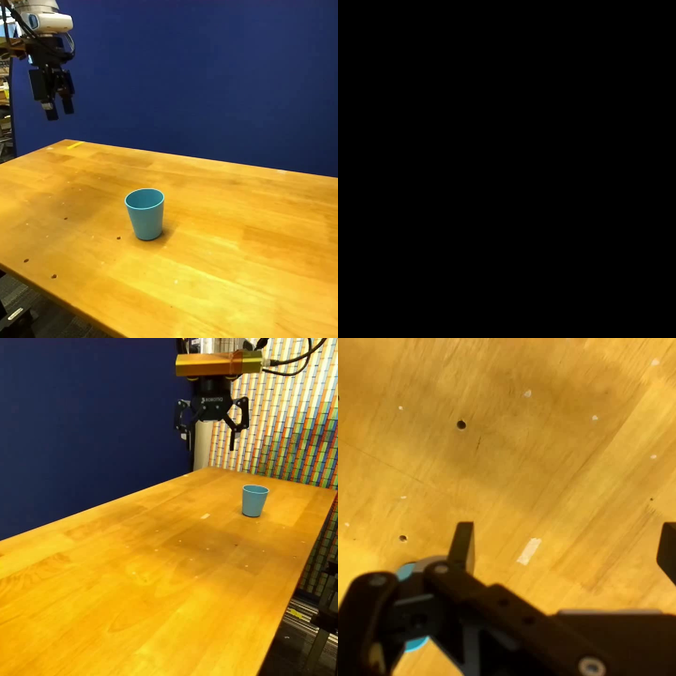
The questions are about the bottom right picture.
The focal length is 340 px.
Input: What's the camera depth reading for the point at (615, 355)? Report lengths in centimeters.
Output: 34.8
Input: So how far away from us is the point at (614, 430) in this picture? Report lengths in centimeters.
Output: 37.7
Input: What's the depth of the point at (619, 567) in this frame? Report lengths in centimeters.
Output: 44.4
Input: Give an estimate of the distance between the point at (597, 540) and the point at (615, 355). Report lengths in centimeters.
Output: 21.1
